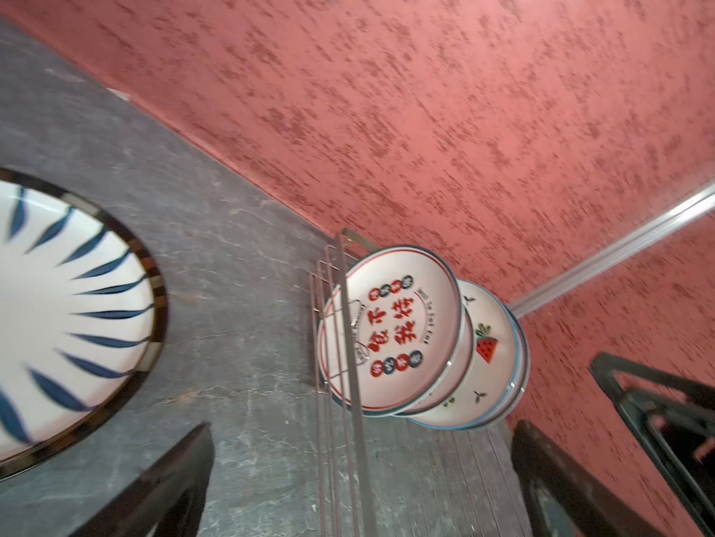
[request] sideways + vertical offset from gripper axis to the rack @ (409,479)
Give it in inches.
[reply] 2.6 inches right and 13.5 inches down.
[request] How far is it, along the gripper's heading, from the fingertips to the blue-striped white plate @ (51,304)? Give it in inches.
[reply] 5.2 inches.
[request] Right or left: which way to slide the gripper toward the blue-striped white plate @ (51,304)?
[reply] Left.
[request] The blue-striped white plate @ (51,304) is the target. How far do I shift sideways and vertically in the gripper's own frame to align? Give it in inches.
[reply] 9.1 inches left and 1.5 inches down.
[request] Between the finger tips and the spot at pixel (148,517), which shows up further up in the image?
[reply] The finger tips.
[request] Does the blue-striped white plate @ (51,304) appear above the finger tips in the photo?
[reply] Yes.
